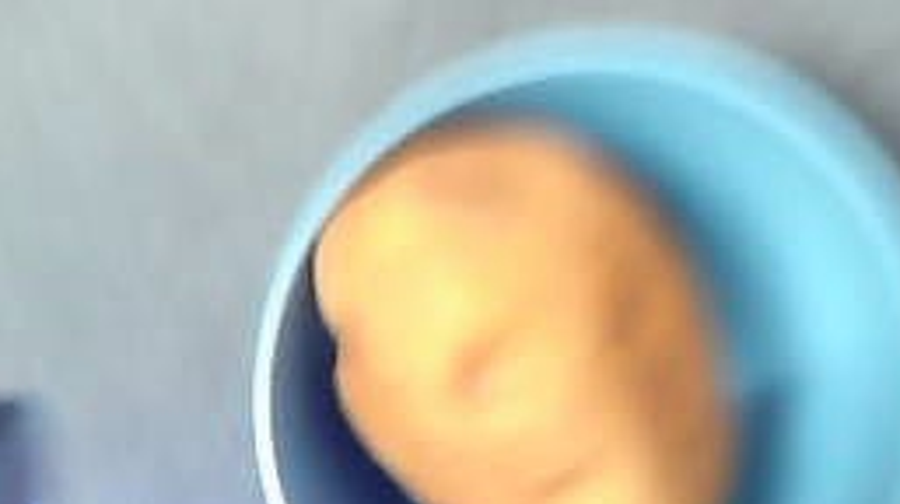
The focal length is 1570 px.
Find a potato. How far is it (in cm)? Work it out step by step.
Pixel: (530, 362)
Opposite edges: (403, 487), (677, 248)
Span in pixels = sqrt((677 - 403)**2 + (487 - 248)**2) = 364 px
Actual span ~ 6.4 cm
Depth = focal length * actual span / span in pixels = 1570 * 6.4 / 364 = 27.6 cm
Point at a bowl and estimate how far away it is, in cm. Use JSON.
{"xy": [863, 344], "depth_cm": 29.2}
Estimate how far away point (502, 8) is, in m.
0.344
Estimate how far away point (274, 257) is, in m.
0.338
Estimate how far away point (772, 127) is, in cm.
28.8
